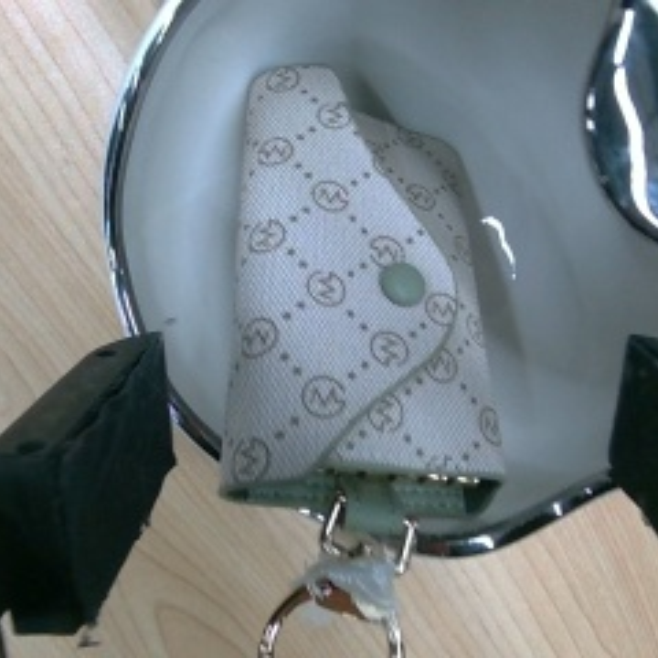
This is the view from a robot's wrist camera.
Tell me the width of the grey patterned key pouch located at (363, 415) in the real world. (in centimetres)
5.7 centimetres.

